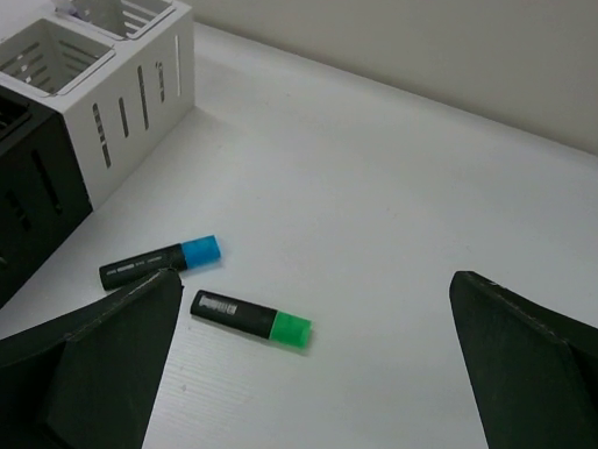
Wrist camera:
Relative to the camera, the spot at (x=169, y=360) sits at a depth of 38 centimeters.
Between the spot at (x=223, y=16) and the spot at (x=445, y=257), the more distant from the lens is the spot at (x=223, y=16).
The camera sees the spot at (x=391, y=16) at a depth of 57 centimeters.
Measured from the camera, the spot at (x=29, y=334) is 9 centimeters away.
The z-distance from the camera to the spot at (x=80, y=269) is 41 centimeters.
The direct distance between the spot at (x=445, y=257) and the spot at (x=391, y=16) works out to 31 centimeters.
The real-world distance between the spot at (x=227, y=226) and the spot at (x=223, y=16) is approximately 35 centimeters.
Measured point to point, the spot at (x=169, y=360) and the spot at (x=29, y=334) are 30 centimeters apart.
